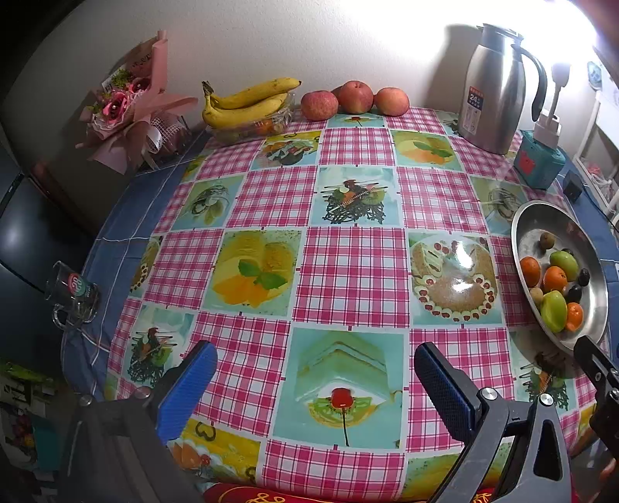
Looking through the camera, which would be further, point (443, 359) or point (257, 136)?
point (257, 136)

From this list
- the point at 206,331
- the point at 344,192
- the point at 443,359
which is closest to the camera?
the point at 443,359

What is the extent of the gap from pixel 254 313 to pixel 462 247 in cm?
26.0

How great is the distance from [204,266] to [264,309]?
0.375 ft

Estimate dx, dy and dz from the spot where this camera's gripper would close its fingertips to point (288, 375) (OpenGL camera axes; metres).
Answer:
(-0.024, -0.066, -0.086)

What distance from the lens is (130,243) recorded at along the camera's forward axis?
361 mm

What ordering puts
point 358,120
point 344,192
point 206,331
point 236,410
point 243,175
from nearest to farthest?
point 236,410 < point 206,331 < point 344,192 < point 243,175 < point 358,120

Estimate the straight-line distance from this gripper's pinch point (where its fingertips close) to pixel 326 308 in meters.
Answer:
0.118

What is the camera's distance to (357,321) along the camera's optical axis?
0.773ft

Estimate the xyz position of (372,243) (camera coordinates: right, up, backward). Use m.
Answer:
(0.070, 0.034, -0.275)

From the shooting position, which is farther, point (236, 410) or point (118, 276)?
point (118, 276)

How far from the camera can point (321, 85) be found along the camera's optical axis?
1.372 ft

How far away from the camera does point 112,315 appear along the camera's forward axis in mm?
290

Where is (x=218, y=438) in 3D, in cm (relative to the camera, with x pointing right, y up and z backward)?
(-9.6, -16.9, -18.3)

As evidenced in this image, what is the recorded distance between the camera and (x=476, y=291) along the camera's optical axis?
224 mm

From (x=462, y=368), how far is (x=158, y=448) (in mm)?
247

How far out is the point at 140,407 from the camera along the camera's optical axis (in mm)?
54

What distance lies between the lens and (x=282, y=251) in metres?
0.290

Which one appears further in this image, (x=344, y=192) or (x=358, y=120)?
(x=358, y=120)

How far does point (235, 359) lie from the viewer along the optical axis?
0.232 meters

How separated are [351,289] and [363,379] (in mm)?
95

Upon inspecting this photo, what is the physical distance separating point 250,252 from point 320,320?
0.129 meters

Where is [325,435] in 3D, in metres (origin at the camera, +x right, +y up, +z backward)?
(0.011, -0.147, -0.177)

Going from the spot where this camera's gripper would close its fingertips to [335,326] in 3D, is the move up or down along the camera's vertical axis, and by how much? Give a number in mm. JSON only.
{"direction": "down", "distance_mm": 21}

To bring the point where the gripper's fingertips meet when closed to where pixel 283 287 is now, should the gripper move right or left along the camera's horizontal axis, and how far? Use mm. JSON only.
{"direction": "left", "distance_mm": 34}

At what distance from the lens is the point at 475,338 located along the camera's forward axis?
203 millimetres

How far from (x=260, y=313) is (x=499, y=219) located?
34.7cm
